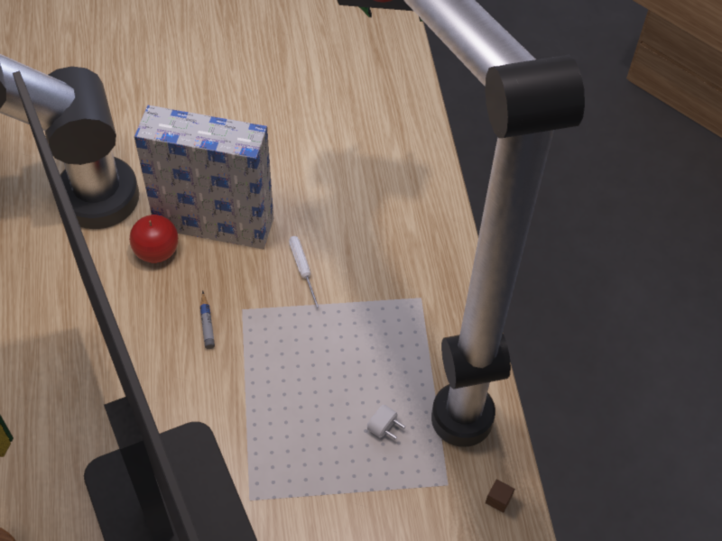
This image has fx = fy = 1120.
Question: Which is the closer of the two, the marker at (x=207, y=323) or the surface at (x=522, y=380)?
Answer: the marker at (x=207, y=323)

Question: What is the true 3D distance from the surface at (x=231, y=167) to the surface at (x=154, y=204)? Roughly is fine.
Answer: ~17 centimeters

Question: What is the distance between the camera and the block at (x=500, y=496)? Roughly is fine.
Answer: ~138 centimeters

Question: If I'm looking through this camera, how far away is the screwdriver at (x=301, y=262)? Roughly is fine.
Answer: ~158 centimeters

